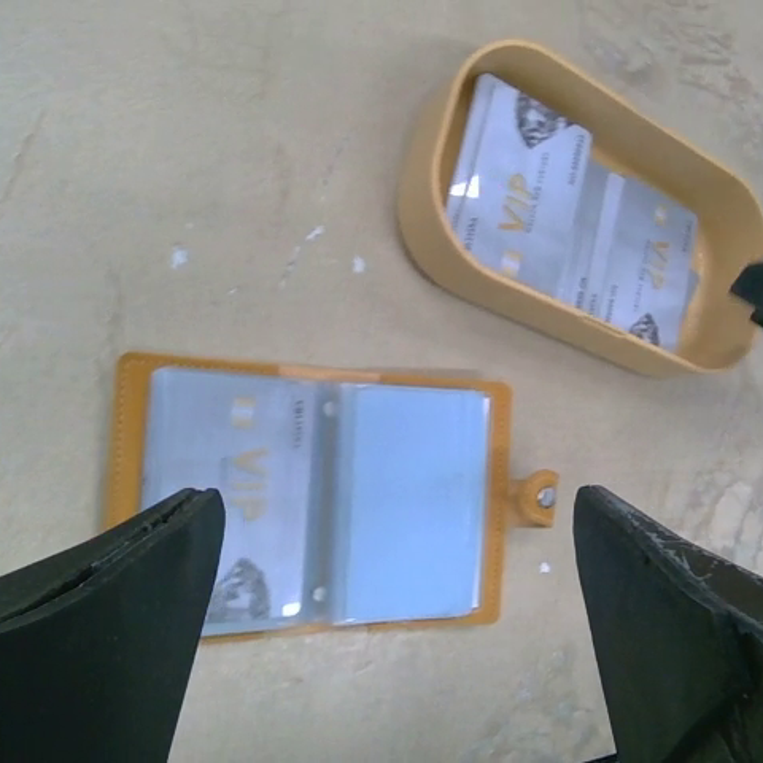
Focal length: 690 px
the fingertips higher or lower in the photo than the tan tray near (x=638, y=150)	lower
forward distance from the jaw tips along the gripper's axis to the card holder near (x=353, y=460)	0.077 m
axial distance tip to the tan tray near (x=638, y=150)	0.223 m
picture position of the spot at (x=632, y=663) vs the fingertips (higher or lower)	lower
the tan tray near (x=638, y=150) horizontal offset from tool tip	0.107 m to the right
